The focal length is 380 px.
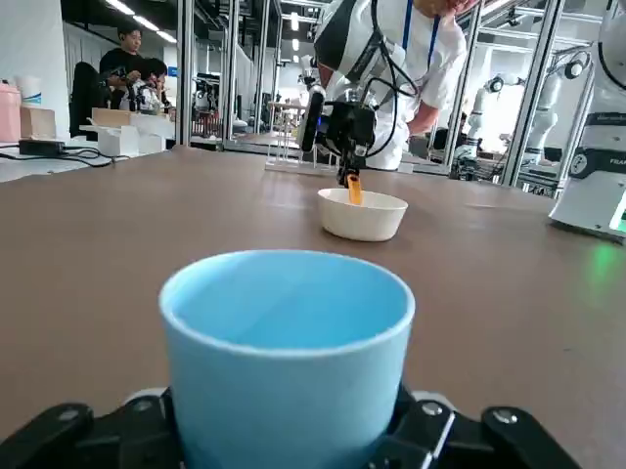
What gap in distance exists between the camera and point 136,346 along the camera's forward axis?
0.709 ft

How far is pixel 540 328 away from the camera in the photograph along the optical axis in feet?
0.97

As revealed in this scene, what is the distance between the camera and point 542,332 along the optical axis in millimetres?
291

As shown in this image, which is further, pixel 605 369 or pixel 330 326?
pixel 605 369

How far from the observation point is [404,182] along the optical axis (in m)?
1.10

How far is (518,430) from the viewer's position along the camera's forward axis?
0.300ft

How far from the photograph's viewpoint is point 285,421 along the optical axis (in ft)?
0.25

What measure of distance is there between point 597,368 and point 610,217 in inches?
20.87

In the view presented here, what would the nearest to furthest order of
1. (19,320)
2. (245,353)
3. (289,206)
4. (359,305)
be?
(245,353) → (359,305) → (19,320) → (289,206)

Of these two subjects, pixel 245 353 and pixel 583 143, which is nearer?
pixel 245 353

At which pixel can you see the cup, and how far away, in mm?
(287, 358), 74 mm

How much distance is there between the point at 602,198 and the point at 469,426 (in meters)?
0.74

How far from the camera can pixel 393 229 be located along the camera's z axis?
478 mm

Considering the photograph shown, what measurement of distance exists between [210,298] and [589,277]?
470 millimetres

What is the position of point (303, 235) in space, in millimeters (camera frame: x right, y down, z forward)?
(-13, -5, 465)

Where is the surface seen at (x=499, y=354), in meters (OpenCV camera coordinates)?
(0.124, 0.077, 0.254)

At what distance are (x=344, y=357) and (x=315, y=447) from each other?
0.073 feet

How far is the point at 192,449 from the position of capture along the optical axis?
0.296ft
